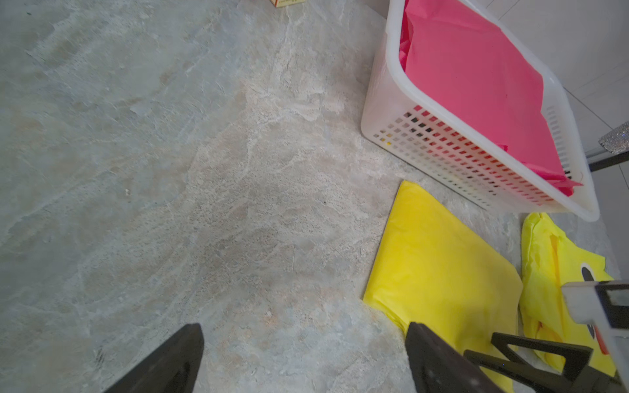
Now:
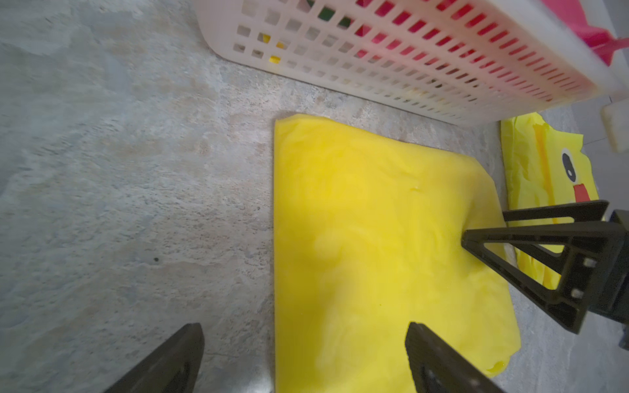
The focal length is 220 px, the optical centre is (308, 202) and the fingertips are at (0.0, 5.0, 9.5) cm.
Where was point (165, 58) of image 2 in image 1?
[343, 131]
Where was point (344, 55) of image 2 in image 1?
[421, 150]
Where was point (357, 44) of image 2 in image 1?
[429, 147]
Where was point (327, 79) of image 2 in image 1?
[409, 158]
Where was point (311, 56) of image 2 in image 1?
[406, 146]
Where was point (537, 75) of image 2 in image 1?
[523, 186]
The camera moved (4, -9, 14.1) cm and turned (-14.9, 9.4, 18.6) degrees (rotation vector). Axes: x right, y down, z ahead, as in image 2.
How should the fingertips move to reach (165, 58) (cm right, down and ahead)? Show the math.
Match in image 1: (343, 131)
Lens distortion: small
Without the rotation = (343, 131) rotated by (14.9, -9.4, -18.6) degrees = (272, 59)
Disparity in x = 272 - 165 = 107 px
Pixels from centre = 272 - 308 = -36 px
Depth = (focal length * move right - pixels from centre * move ahead) / disparity = (220 * 4 - (-36) * 14.1) / 107 = (880 - (-507.6)) / 107 = 1387.6 / 107 = 13.0 cm
Right of the camera ≈ -8.4 cm
Down from the camera ≈ -8.0 cm
Offset = (right, down, depth) - fingertips = (-8.4, -8.0, 13.0) - (0.0, 5.0, 9.5) = (-8.4, -13.0, 3.5) cm
Between the fingers? no
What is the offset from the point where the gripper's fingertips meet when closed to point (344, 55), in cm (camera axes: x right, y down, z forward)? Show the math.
Match in image 1: (421, 150)
Lens distortion: small, but non-square pixels can throw off triangulation
Depth by eye ≈ 12.5 cm
Right of the camera ≈ 2.1 cm
Down from the camera ≈ -7.9 cm
Offset = (right, down, depth) - fingertips = (2.1, -7.9, 12.5) - (0.0, 5.0, 9.5) = (2.1, -12.9, 3.0) cm
Between the fingers? no
